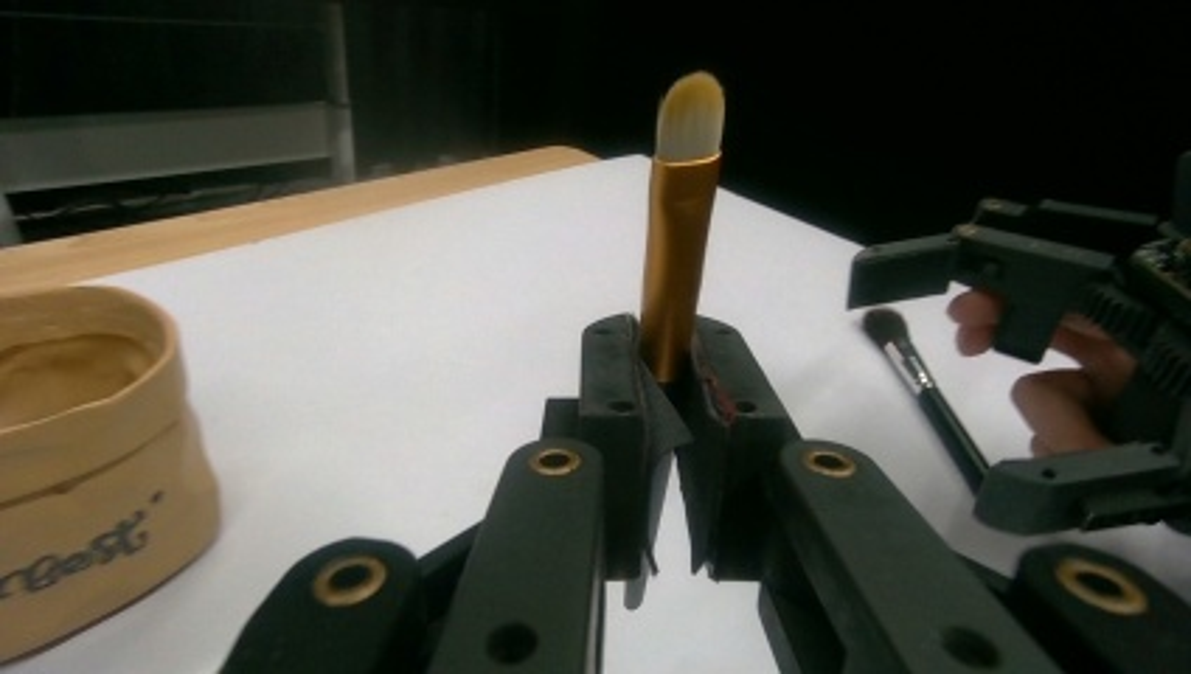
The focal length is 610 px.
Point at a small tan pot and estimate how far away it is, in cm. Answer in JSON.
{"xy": [110, 495], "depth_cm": 16.1}
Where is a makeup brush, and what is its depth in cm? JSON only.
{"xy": [683, 172], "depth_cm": 8.3}
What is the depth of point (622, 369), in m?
0.091
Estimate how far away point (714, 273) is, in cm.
43.9
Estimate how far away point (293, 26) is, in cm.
148.0
